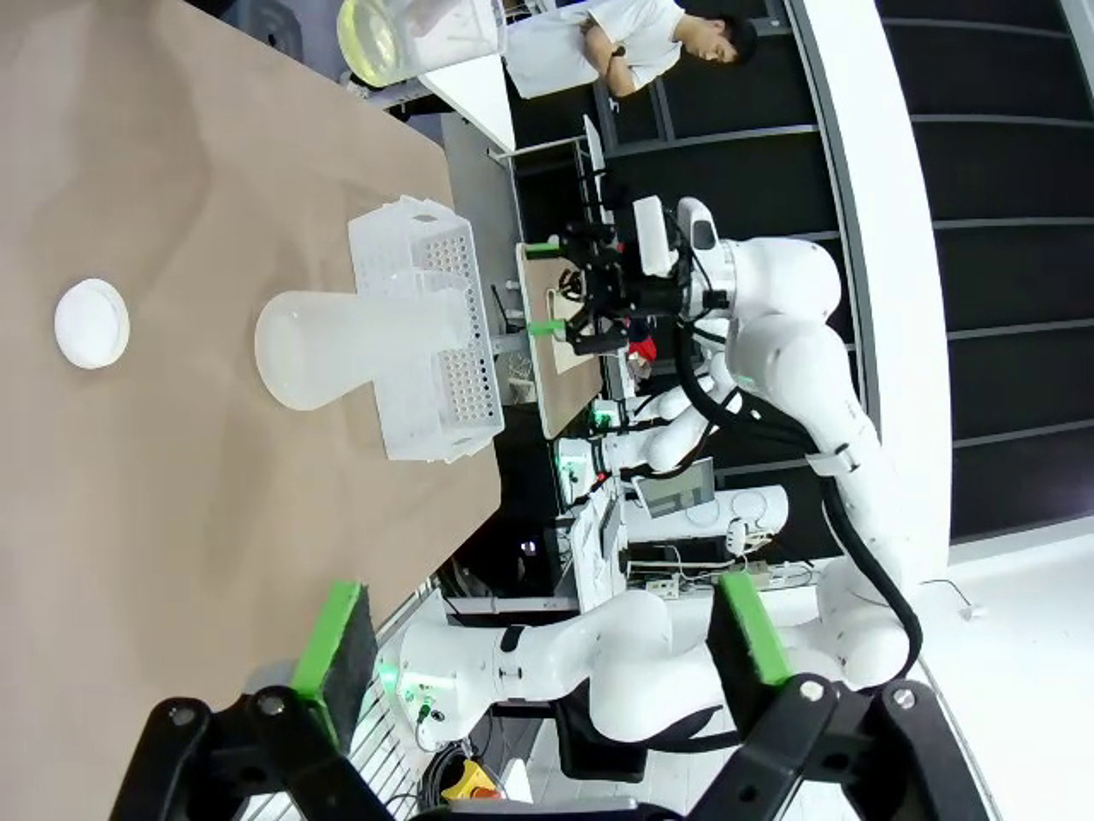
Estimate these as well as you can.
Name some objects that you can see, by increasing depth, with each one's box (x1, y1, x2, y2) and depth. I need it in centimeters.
white round lid: [55, 279, 130, 369]; 29.6 cm
clear plastic container: [255, 289, 470, 410]; 53.5 cm
white plastic basket: [349, 197, 504, 462]; 83.7 cm

